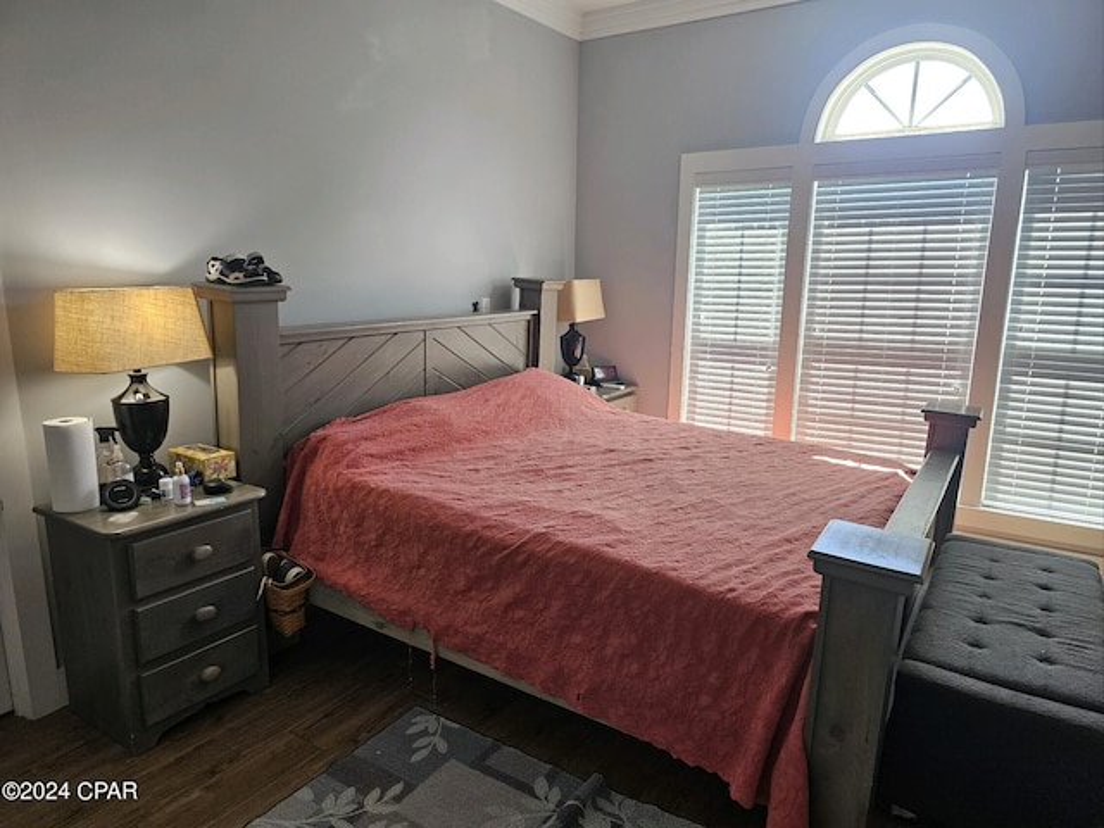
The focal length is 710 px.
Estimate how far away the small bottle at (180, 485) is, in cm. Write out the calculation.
Endpoints: (180, 461), (182, 505)
True span ≈ 13.3 cm
Span in pixels = √((182 - 180)² + (505 - 461)²) = 44 px
Depth = focal length × true span / span in pixels = 710 × 13.3 / 44 = 214.6 cm
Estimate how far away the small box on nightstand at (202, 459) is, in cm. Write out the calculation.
Endpoints: (168, 461), (236, 461)
True span ≈ 22.5 cm
Span in pixels = 236 - 168 = 68 px
Depth = focal length × true span / span in pixels = 710 × 22.5 / 68 = 234.9 cm
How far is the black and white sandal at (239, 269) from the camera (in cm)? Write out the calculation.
Endpoints: (204, 276), (281, 275)
True span ≈ 25.9 cm
Span in pixels = √((281 - 204)² + (276 - 275)²) = 77 px
Depth = focal length × true span / span in pixels = 710 × 25.9 / 77 = 238.8 cm
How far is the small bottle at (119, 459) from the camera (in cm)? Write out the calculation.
Endpoints: (116, 433), (121, 480)
True span ≈ 14.4 cm
Span in pixels = √((121 - 116)² + (480 - 433)²) = 47 px
Depth = focal length × true span / span in pixels = 710 × 14.4 / 47 = 217.5 cm
